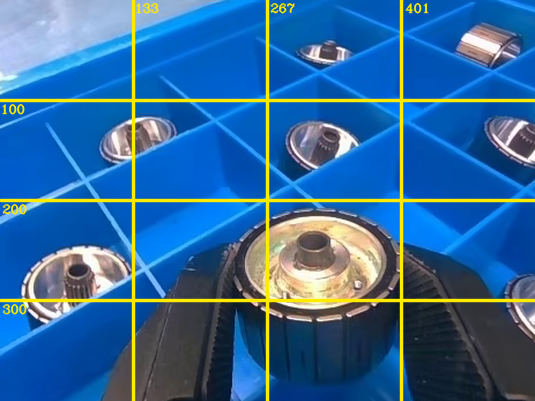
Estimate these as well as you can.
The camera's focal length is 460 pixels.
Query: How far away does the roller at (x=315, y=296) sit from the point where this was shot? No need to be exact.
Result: around 85 mm
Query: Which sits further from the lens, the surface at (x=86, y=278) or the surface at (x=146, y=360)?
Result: the surface at (x=86, y=278)
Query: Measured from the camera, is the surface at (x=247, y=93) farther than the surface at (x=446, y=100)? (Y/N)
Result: Y
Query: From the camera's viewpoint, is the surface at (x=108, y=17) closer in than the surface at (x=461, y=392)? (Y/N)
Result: N
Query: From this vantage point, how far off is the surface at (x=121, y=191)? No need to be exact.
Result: around 173 mm
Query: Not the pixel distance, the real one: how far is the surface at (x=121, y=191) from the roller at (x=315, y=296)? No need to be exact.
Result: around 111 mm
